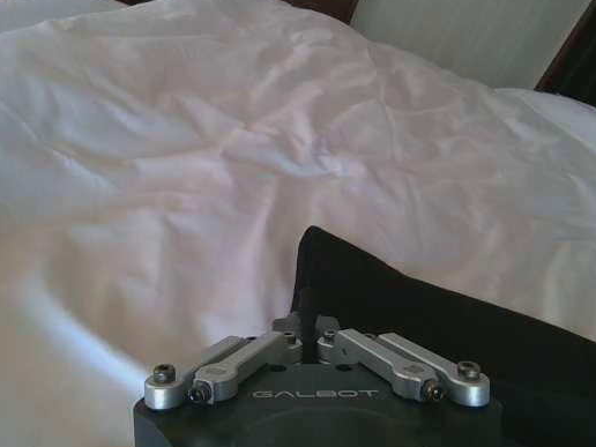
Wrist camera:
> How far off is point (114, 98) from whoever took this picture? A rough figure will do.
41 centimetres
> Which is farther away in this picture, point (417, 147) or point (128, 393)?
Point (417, 147)
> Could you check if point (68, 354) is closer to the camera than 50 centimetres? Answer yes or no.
Yes
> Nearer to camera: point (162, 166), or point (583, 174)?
Point (162, 166)
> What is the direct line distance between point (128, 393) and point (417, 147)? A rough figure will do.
55 centimetres
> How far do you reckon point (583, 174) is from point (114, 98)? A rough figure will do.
87 centimetres
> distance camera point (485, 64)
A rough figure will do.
344 centimetres
